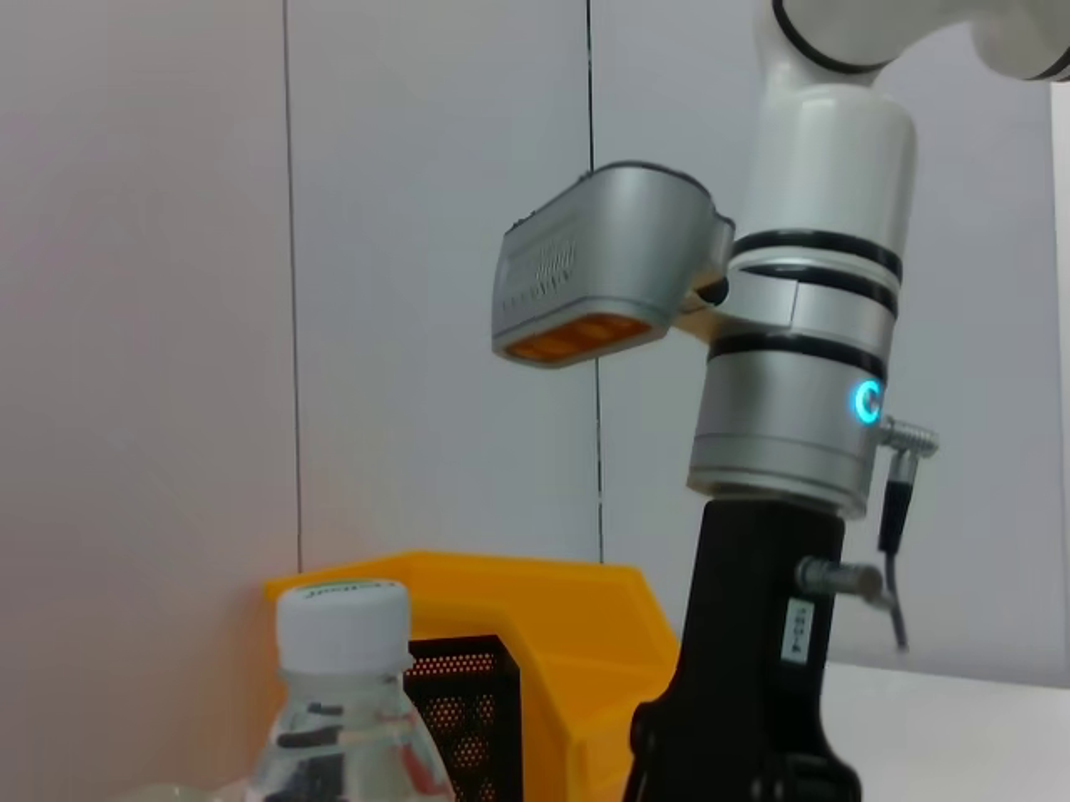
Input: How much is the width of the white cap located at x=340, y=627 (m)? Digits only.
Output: 0.021
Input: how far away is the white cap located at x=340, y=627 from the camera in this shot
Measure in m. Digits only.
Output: 0.233
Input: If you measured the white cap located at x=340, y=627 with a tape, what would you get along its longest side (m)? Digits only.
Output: 0.031
